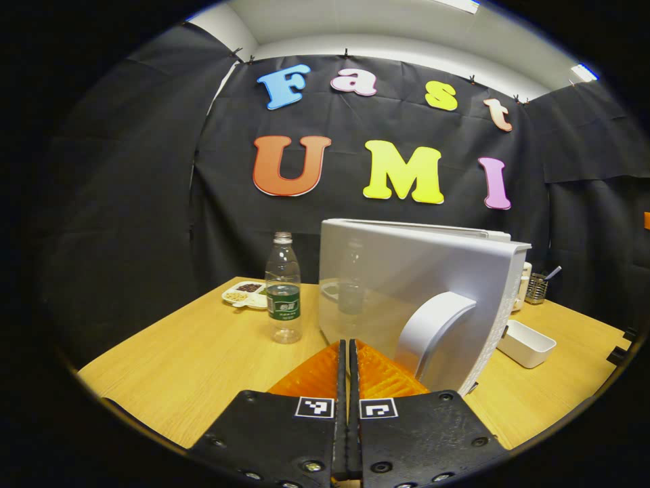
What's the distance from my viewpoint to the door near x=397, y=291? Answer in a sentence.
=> The door near x=397, y=291 has a depth from the camera of 15.8 cm.
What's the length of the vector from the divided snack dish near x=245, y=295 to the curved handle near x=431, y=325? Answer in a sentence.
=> The distance separating the divided snack dish near x=245, y=295 and the curved handle near x=431, y=325 is roughly 49.9 cm.
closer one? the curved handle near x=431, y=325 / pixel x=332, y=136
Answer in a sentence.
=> Out of the curved handle near x=431, y=325 and pixel x=332, y=136, closest to the camera is the curved handle near x=431, y=325.
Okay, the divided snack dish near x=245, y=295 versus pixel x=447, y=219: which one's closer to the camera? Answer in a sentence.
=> Between the divided snack dish near x=245, y=295 and pixel x=447, y=219, the lens is nearest to the divided snack dish near x=245, y=295.
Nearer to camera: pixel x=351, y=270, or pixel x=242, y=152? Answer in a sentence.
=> Of the two, pixel x=351, y=270 and pixel x=242, y=152, the one nearest the camera is pixel x=351, y=270.
